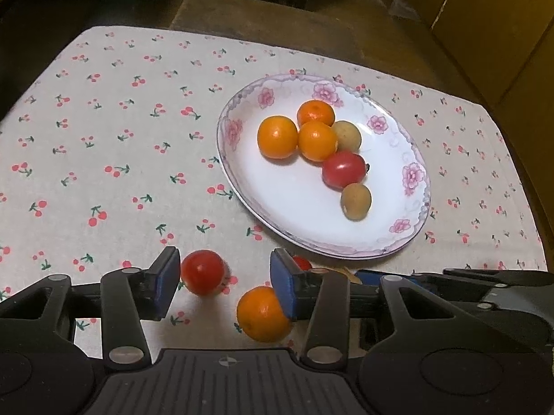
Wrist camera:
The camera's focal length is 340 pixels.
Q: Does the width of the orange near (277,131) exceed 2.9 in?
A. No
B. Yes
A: A
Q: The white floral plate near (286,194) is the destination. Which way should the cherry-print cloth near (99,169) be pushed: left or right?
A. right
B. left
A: A
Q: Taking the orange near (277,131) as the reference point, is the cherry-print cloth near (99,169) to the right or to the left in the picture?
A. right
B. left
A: B
